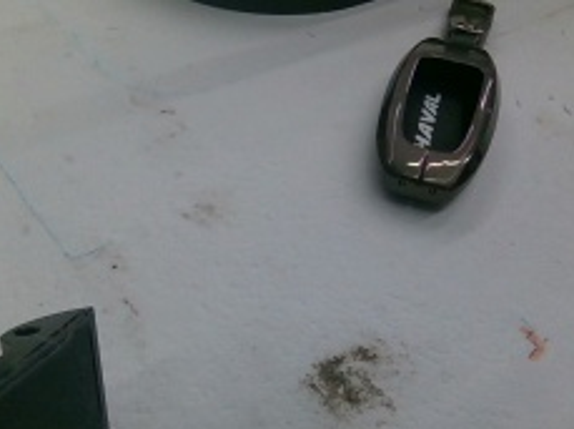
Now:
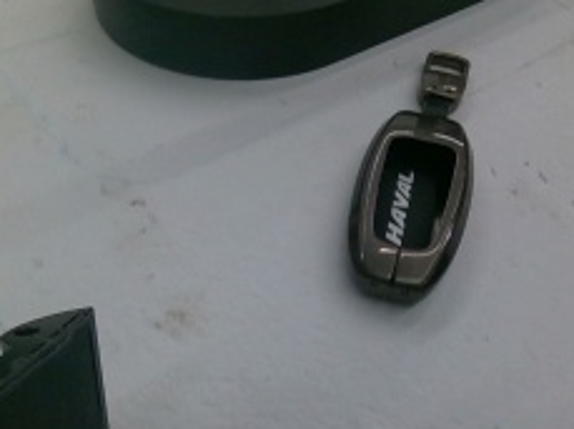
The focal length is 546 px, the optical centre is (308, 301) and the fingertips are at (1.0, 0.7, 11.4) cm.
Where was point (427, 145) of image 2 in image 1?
[454, 65]
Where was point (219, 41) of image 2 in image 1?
out of view
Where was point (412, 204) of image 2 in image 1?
[439, 120]
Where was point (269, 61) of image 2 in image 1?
out of view
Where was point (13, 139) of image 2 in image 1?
[45, 52]
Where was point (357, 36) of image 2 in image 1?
out of view
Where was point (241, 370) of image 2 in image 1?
[269, 257]
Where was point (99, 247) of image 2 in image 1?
[128, 147]
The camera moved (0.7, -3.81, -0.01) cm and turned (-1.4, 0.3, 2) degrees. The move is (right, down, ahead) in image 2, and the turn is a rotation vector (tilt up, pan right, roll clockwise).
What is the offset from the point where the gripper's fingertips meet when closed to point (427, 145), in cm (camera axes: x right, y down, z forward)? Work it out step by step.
Same point in image 1: (454, 65)
Lens distortion: small
Without the rotation = (454, 65) rotated by (1.4, -0.3, -2) degrees = (444, 44)
Parallax in y = 44 - 145 = -101 px
Pixels from centre = 44 - 301 = -257 px
Depth = (focal length · move down - pixels from centre · move ahead) / parallax = (546 · (-3.81) - (-257) · (-0.01)) / (-101) = (-2080.26 - 2.57) / (-101) = -2082.83 / (-101) = 20.6 cm
Right of the camera = (x - centre x) · depth / focal length = (427 - 308) · 20.6 / 546 = 4.5 cm
Down from the camera = (y - centre y) · depth / focal length = (145 - 301) · 20.6 / 546 = -5.9 cm
From the fingertips = (right, down, depth) - fingertips = (4.5, -5.9, 20.6) - (1.0, 0.7, 11.4) = (3.5, -6.6, 9.2) cm
Between the fingers? no
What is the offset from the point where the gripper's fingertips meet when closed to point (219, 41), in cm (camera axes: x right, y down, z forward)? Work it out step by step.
Same point in image 1: out of view, so can't triangulate
Depth ≈ 23.5 cm
Right of the camera = (x - centre x) · depth / focal length = (219 - 308) · 23.5 / 546 = -3.8 cm
Down from the camera = (y - centre y) · depth / focal length = (41 - 301) · 23.5 / 546 = -11.2 cm
From the fingertips = (right, down, depth) - fingertips = (-3.8, -11.2, 23.5) - (1.0, 0.7, 11.4) = (-4.8, -11.9, 12.1) cm
Between the fingers? no
